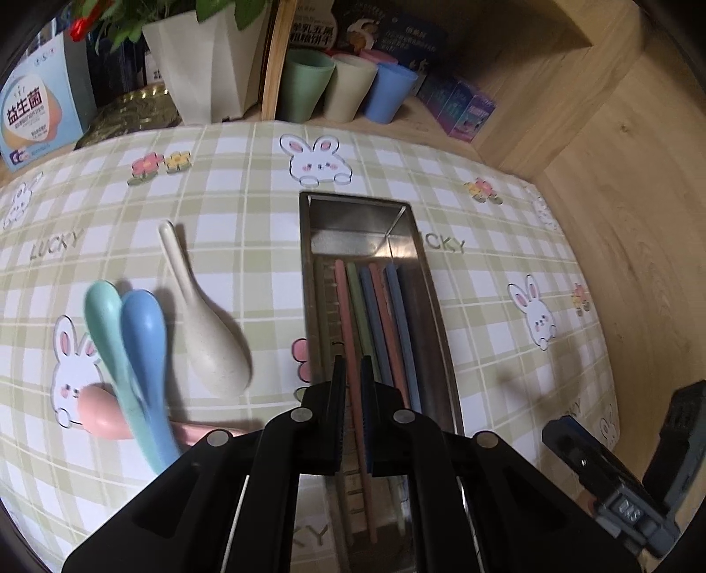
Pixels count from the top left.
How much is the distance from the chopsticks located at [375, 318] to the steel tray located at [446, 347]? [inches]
2.4 inches.
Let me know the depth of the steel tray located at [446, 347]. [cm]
17.5 centimeters.
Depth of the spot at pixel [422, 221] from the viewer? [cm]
28.0 centimeters.
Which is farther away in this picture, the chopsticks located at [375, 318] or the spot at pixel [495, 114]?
The spot at pixel [495, 114].
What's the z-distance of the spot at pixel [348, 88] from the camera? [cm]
31.1 centimeters.
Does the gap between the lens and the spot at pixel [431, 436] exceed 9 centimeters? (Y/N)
N.
